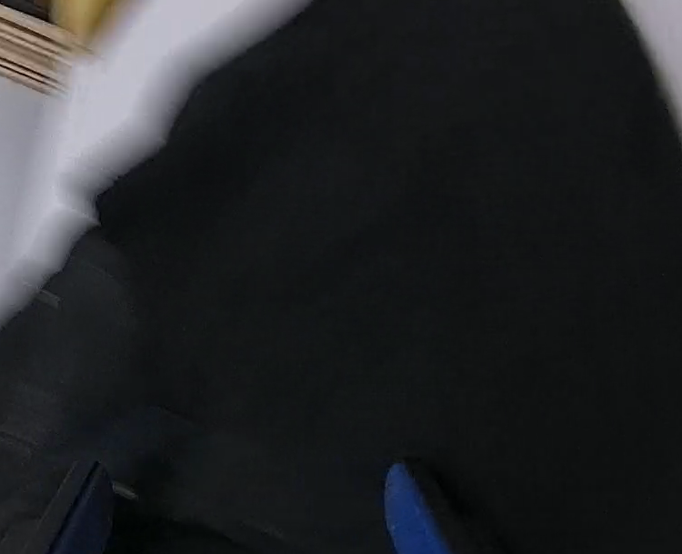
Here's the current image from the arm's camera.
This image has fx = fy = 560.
> Tell me: point (x=638, y=196) or point (x=144, y=57), which is nearer the camera? Reply in plain English.
Of point (x=638, y=196) and point (x=144, y=57), the camera is closer to point (x=638, y=196).
> depth of point (x=210, y=459)
Reply in plain English.
The camera is separated from point (x=210, y=459) by 0.180 m.
> Please tell me whether point (x=662, y=207) or point (x=230, y=479) is farther from the camera. Reply in plain English.
Between point (x=662, y=207) and point (x=230, y=479), the one lying at greater depth is point (x=230, y=479).
> Tell me the distance between point (x=230, y=479) and point (x=210, y=459). Reply in plain English.
The estimated distance from point (x=210, y=459) to point (x=230, y=479) is 0.013 m.
